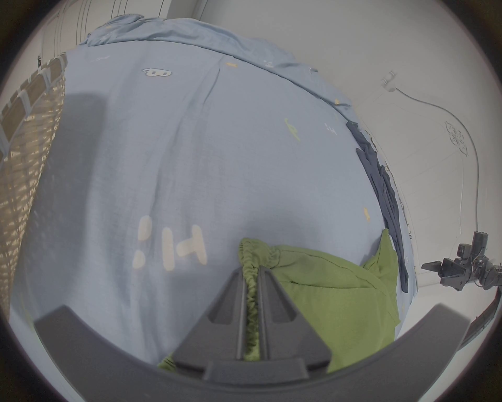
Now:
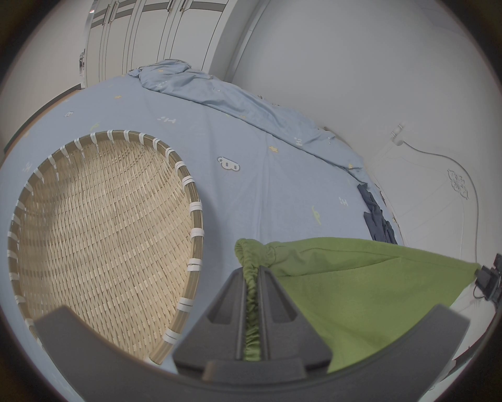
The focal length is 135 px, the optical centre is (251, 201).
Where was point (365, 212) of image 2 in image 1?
[357, 148]
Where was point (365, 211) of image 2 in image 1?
[358, 148]
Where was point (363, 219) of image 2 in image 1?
[356, 154]
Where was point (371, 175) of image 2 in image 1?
[360, 121]
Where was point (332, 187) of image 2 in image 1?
[315, 112]
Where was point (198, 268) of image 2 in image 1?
moved
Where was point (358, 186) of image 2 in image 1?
[347, 124]
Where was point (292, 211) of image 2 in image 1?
[249, 116]
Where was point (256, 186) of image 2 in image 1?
[190, 87]
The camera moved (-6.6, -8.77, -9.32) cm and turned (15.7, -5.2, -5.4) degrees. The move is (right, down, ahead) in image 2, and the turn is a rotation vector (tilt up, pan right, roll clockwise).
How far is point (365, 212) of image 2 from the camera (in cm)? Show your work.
Match in image 1: (357, 148)
Lens distortion: too large to triangulate
Estimated depth: about 46.7 cm
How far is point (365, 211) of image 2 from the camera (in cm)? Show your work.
Match in image 1: (358, 148)
Lens distortion: too large to triangulate
Estimated depth: about 48.7 cm
